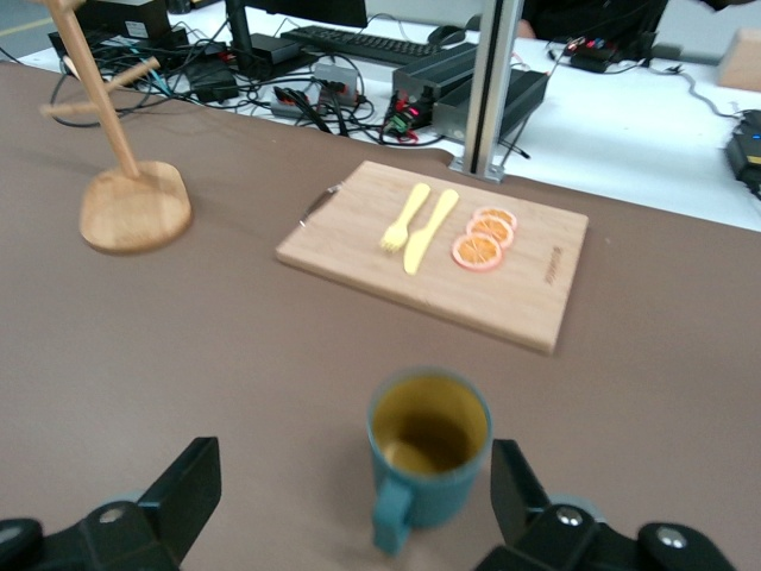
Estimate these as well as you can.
In this image, the cup seen at (x=429, y=419) sits on the gripper's right.
The approach-axis offset between the TCP and the cup seen at (x=429, y=419) is 0.188 metres.
